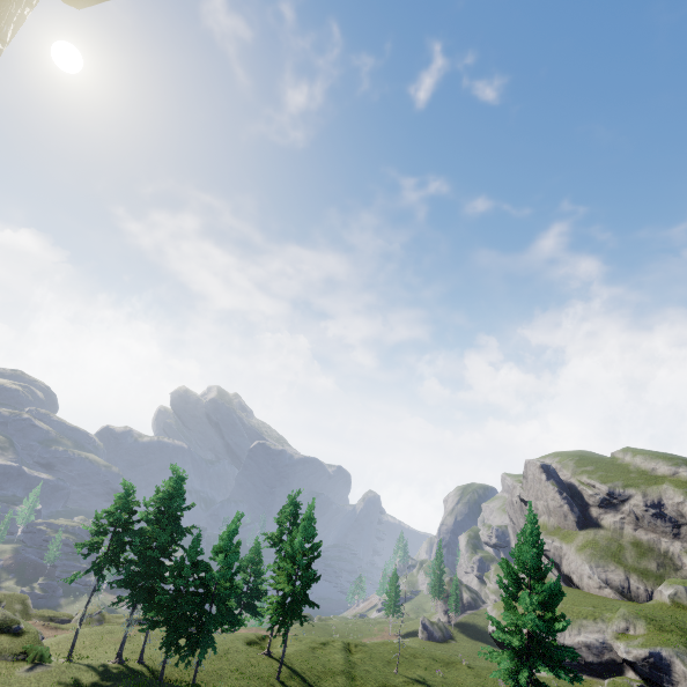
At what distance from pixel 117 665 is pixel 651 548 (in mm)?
70347

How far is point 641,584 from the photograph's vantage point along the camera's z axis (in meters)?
52.6

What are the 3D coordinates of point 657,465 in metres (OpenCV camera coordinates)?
(56.03, 21.71, 66.86)

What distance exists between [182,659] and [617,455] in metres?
83.8

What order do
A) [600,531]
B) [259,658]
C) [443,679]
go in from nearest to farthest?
[259,658], [443,679], [600,531]

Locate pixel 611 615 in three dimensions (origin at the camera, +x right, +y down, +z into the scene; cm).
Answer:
(3143, 3198, 4397)

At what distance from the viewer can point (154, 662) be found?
28256 mm

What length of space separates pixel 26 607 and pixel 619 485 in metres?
93.5

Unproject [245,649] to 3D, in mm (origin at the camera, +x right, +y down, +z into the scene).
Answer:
(-8865, 27503, 33294)

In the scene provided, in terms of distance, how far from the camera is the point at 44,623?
162 ft

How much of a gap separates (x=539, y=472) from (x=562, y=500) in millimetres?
6636

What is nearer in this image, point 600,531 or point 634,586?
point 634,586

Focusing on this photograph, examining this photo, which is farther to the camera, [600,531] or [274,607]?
[600,531]

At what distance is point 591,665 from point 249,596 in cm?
3939

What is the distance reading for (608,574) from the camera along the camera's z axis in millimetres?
54809

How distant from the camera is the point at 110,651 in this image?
29274mm

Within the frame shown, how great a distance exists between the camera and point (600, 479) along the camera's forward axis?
2650 inches

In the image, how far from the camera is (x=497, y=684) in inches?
1392

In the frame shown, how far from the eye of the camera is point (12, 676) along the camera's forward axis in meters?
23.1

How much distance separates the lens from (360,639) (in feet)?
231

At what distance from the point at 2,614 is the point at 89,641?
8.14m

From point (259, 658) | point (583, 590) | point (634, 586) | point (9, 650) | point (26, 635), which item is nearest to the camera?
point (9, 650)

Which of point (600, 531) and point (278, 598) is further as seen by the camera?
point (600, 531)
